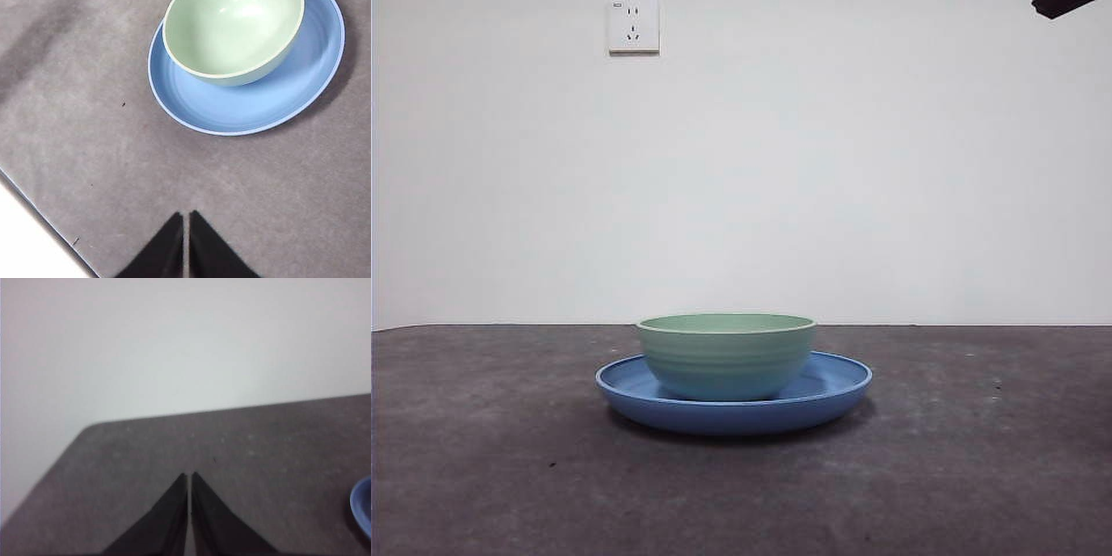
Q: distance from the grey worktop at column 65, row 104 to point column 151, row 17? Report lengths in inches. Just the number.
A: 6.1
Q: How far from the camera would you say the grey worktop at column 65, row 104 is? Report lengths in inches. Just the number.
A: 17.9
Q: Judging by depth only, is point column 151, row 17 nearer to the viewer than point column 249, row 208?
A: Nope
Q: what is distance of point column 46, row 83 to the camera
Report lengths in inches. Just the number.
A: 18.8
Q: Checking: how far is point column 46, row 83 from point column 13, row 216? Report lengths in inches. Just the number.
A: 6.8
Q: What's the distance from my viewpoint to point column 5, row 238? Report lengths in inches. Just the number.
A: 16.2
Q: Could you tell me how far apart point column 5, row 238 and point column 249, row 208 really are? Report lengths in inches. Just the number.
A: 10.8
